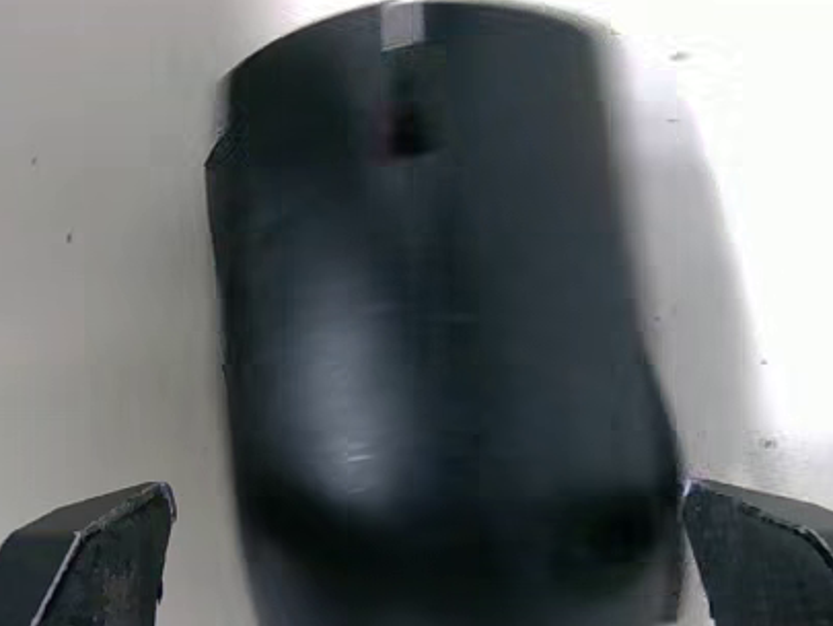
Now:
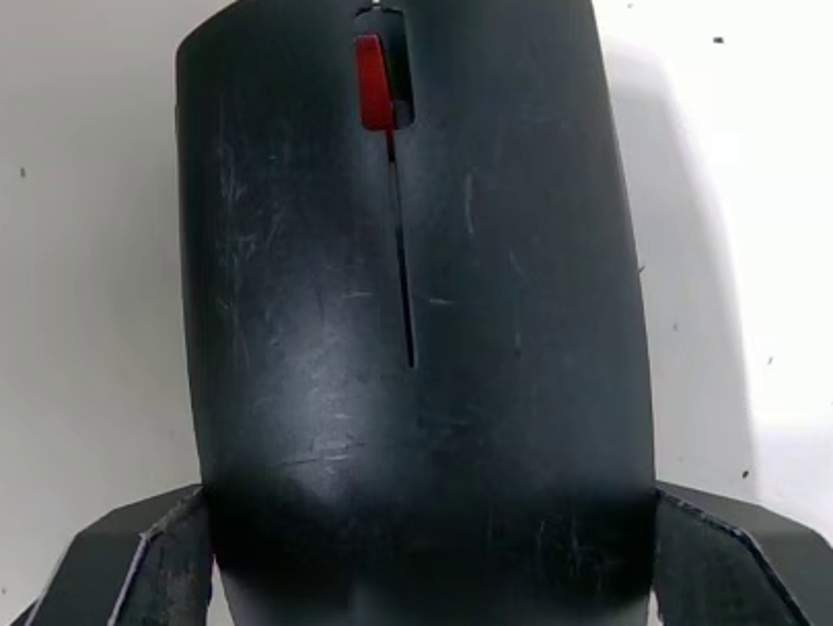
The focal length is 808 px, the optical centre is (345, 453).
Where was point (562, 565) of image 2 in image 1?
moved
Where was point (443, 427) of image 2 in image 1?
moved
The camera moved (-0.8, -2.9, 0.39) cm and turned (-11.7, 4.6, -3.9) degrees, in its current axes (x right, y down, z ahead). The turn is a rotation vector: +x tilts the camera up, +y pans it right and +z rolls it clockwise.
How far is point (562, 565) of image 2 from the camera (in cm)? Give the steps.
Same point in image 1: it moved, so can't triangulate
Estimated depth ≈ 9.3 cm
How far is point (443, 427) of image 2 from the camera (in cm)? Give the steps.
Same point in image 1: it moved, so can't triangulate
Estimated depth ≈ 9.2 cm
